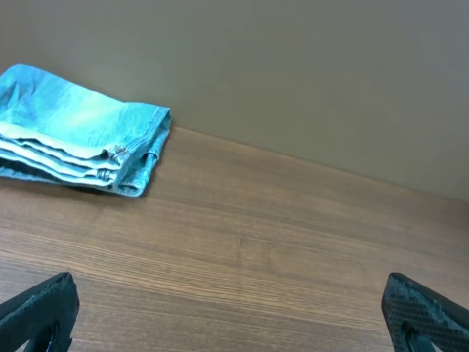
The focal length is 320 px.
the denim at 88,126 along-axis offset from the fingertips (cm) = 37.2
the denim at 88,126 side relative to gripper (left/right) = left
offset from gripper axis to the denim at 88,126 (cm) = left: 21.1, down: 6.4
